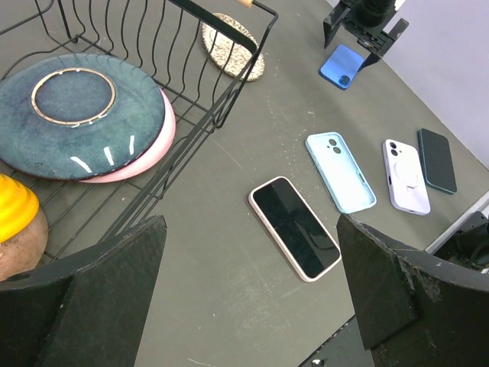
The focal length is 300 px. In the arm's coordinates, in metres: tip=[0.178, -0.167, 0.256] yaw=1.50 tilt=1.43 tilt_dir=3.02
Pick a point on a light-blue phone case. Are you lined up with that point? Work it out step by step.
Light-blue phone case: pixel (348, 187)
Spot straight below the gripper: (191, 305)
Offset right in the picture ≈ 0.243 m
Offset up in the picture ≈ 0.198 m
Picture right, in the arm's axes = (cos(yaw), sin(yaw)) = (cos(1.50), sin(1.50)) = (0.071, 0.997)
Picture up, in the arm's axes = (-sin(yaw), cos(yaw)) = (-0.997, 0.071)
Move = offset right × picture right + offset up × picture up = 0.243 × (0.071, 0.997) + 0.198 × (-0.997, 0.071) = (-0.180, 0.256) m
New position = tip + move = (0.178, -0.167) + (-0.180, 0.256) = (-0.002, 0.089) m
Length of the move = √((-0.180)² + 0.256²) = 0.313 m
Lined up (within 0.02 m)? 0.313 ≥ 0.02, so no
